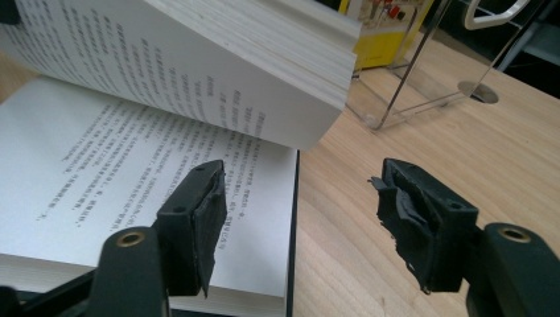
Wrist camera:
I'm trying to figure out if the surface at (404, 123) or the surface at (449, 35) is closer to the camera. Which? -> the surface at (449, 35)
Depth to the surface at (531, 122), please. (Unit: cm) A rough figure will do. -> 31cm
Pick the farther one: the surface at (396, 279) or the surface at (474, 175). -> the surface at (474, 175)
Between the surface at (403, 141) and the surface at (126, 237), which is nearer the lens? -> the surface at (126, 237)
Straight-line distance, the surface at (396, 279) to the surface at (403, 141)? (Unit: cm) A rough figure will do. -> 13cm
